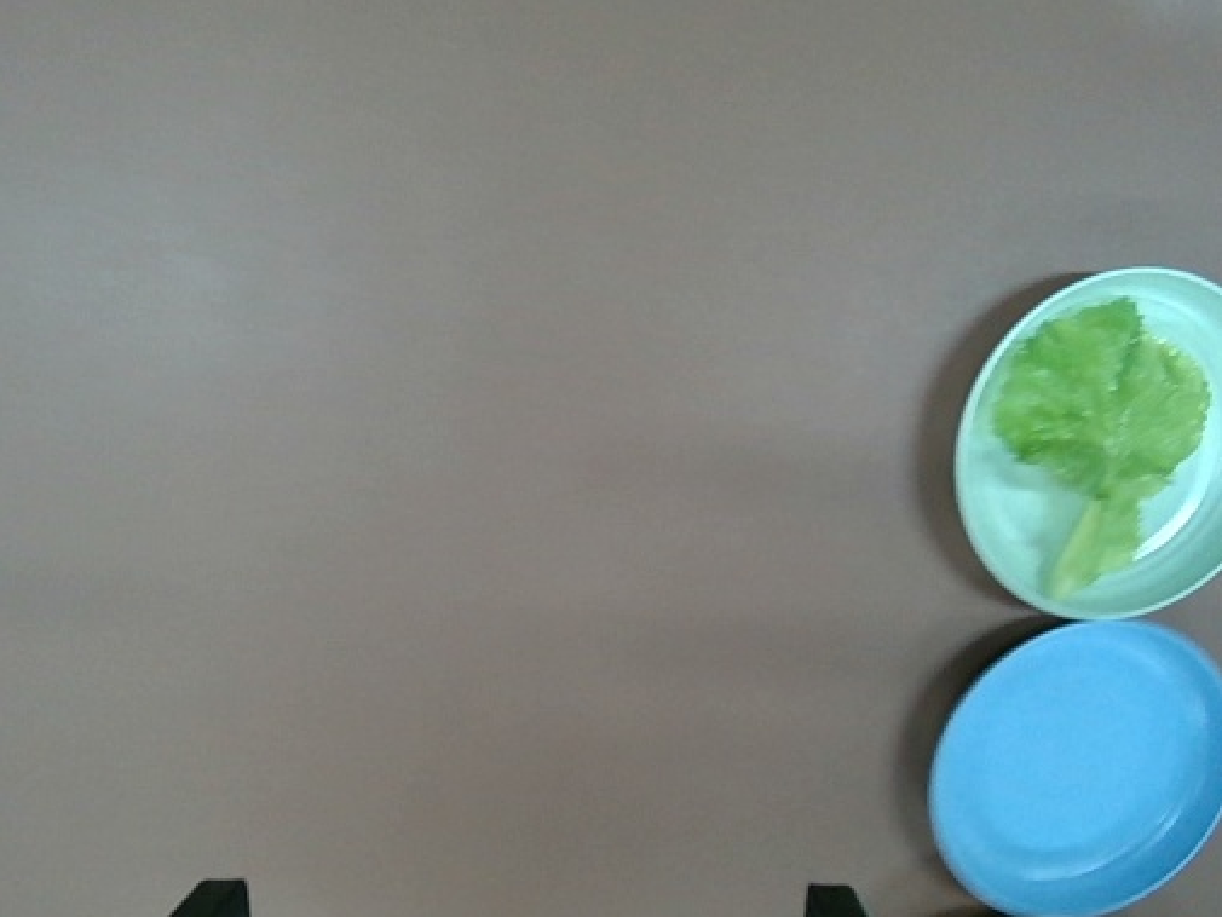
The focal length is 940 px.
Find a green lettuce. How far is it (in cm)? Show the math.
Pixel: (1102, 402)
Endpoints: (1070, 315), (1141, 531)
Size in pixels = √((1141 - 1070)² + (531 - 315)²) = 227 px
Physical size ≈ 13.6 cm
Distance = focal length · physical size / size in pixels = 940 · 13.6 / 227 = 56.3 cm
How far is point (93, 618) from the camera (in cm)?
52.2
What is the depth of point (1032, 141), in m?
0.51
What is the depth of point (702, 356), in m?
0.52
